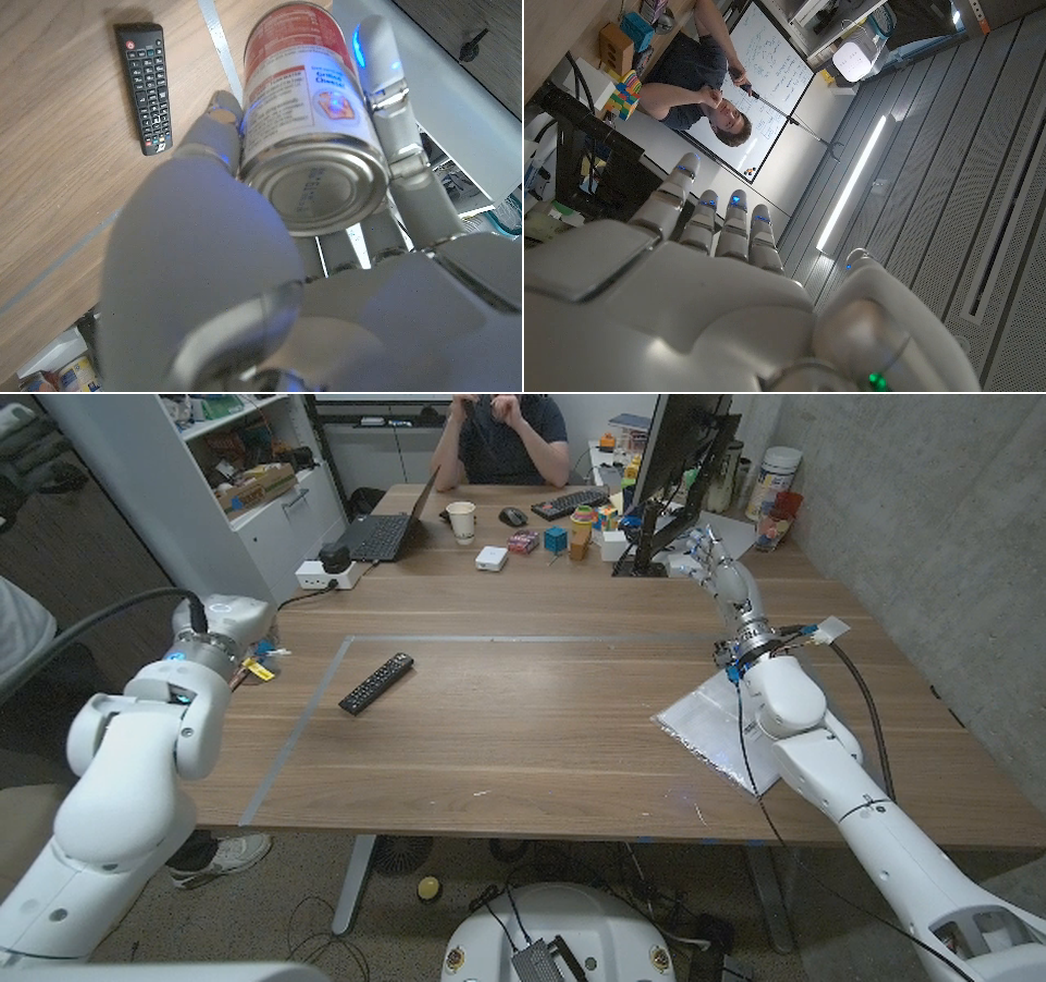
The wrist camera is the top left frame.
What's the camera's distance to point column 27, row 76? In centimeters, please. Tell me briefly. The estimated depth of point column 27, row 76 from the camera is 25.1 centimeters.
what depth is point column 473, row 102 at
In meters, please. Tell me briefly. From where the picture was taken, point column 473, row 102 is about 1.342 meters away.
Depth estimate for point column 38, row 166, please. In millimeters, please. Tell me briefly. Point column 38, row 166 lies at roughly 321 millimeters from the camera.
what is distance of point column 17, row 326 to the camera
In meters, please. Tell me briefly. The range from the camera to point column 17, row 326 is 0.559 meters.
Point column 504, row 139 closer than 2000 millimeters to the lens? Yes
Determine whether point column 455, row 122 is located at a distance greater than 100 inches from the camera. No
